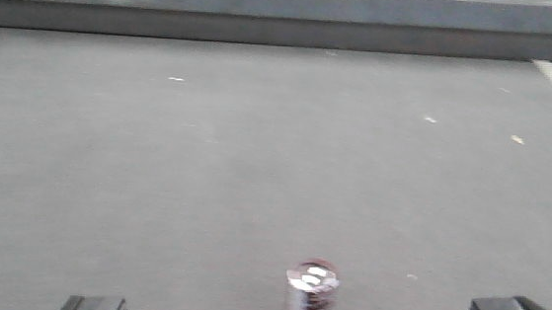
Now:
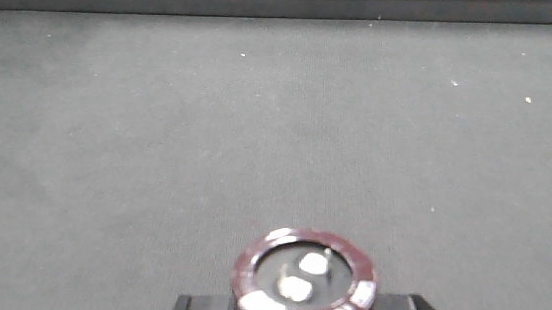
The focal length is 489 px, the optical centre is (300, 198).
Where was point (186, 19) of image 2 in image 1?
[111, 38]
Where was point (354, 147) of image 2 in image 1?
[308, 191]
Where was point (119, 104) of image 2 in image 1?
[4, 130]
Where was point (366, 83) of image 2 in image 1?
[325, 115]
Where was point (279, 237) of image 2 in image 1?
moved
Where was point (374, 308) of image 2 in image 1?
on the gripper
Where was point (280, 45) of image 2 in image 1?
[223, 71]
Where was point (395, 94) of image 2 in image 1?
[360, 129]
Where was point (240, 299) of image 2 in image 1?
moved
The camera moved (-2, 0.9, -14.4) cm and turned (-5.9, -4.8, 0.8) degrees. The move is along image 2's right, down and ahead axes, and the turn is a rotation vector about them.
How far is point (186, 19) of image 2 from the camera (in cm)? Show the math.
Match in image 1: (111, 38)
Lens distortion: small
Corrected for the turn = (111, 38) rotated by (5.9, 4.8, -0.8) degrees = (148, -12)
Disparity in x = 148 - 186 = -38 px
Pixels from centre = 148 - 300 = -152 px
Depth = (focal length * move right - pixels from centre * move ahead) / disparity = (489 * (-2) - (-152) * (-14.4)) / (-38) = (-978 - 2188.8) / (-38) = -3166.8 / (-38) = 83.3 cm
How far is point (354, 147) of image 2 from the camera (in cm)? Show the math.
Match in image 1: (308, 191)
Lens distortion: small
Corrected for the turn = (308, 191) rotated by (5.9, 4.8, -0.8) degrees = (349, 140)
Disparity in y = 140 - 147 = -7 px, too small to triangulate
Depth by eye ~ 60.2 cm
